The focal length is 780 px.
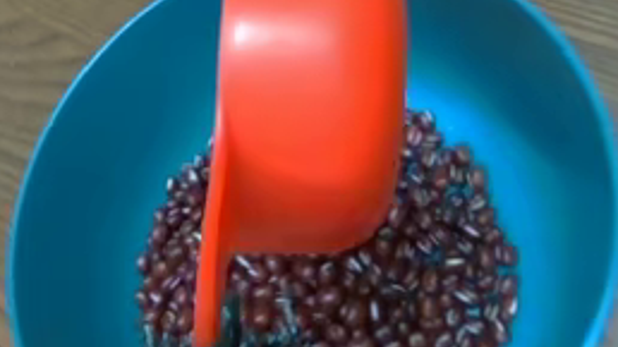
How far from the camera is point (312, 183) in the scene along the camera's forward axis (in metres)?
0.115

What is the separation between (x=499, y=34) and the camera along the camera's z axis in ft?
0.735

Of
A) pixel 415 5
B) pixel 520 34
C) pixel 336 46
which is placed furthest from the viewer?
pixel 415 5

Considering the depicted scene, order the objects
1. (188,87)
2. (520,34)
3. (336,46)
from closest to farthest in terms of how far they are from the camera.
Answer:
(336,46) < (520,34) < (188,87)

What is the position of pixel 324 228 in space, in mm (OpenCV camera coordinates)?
(2, 8, 122)

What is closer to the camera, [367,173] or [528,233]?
[367,173]

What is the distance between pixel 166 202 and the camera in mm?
281

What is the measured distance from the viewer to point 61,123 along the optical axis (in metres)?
0.243

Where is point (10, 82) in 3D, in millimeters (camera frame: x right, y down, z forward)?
(-160, -48, 400)

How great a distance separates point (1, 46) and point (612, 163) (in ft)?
1.110

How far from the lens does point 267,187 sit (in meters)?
0.114

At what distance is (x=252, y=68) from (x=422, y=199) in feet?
0.504

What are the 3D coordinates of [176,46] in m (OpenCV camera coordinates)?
(-0.045, -0.043, 0.258)

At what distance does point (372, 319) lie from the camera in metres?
0.238

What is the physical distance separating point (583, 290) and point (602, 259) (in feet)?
0.053

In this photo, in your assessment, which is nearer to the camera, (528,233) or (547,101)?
(547,101)

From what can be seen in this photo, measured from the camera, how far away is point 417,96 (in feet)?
0.881

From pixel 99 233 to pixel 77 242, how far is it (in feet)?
0.036

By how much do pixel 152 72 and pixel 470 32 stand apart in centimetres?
10.5

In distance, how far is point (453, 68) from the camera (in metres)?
0.253

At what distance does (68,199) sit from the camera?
24.8cm

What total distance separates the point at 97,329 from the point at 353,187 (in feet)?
0.510

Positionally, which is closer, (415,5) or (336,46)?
(336,46)
